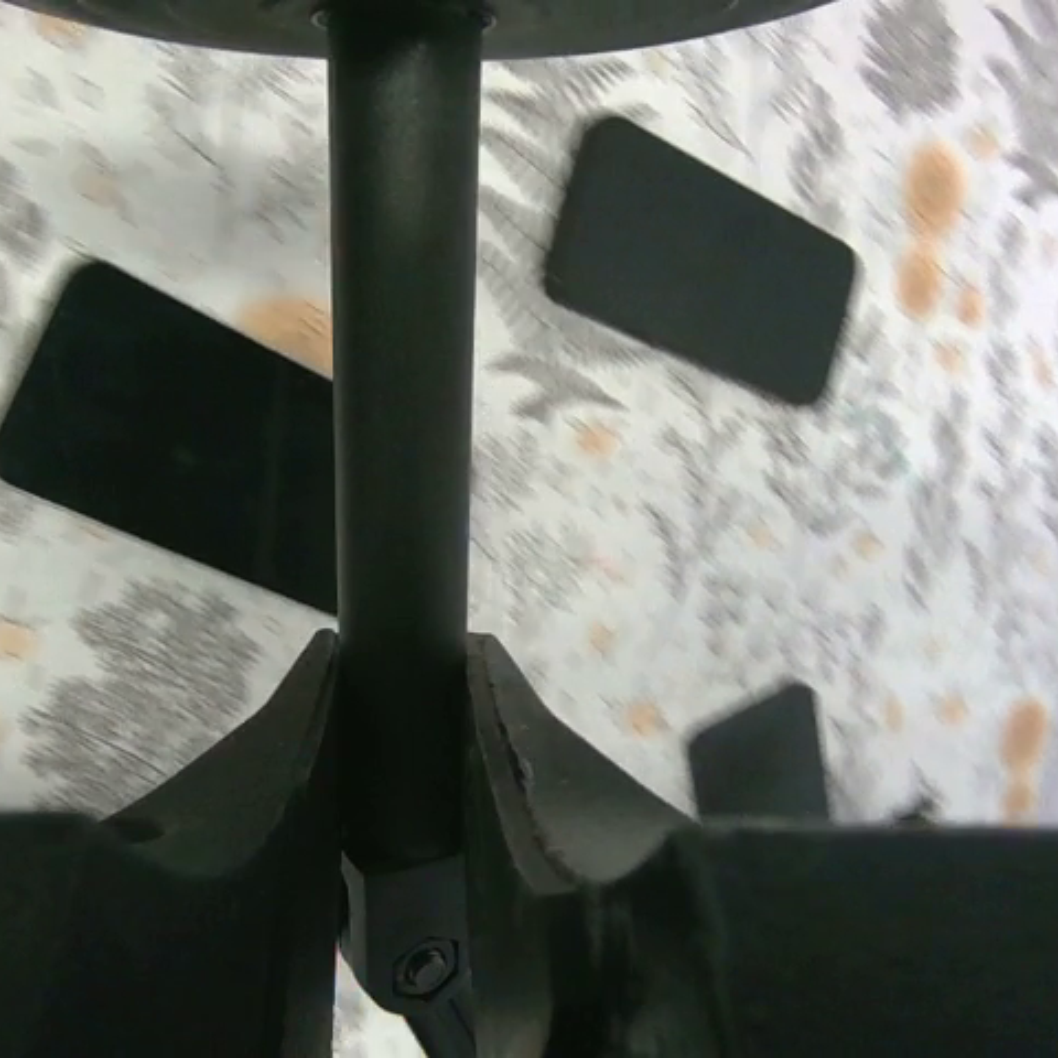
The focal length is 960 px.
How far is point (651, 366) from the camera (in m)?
0.37
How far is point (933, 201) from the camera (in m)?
0.43
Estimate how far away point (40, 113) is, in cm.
26.6
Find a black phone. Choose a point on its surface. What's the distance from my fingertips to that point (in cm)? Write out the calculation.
Where the fingertips would meet: at (407, 657), depth ~ 14.9 cm
Black phone: at (166, 428), depth ~ 28.5 cm
Forward = object depth - fingertip depth = 28.5 - 14.9 = 13.6 cm
Right of the fingertips ~ -7.3 cm
Down from the fingertips ~ -5.2 cm
Distance = sqrt(forward**2 + right**2 + down**2) = sqrt(13.6**2 + (-7.3)**2 + (-5.2)**2) = 16.3 cm
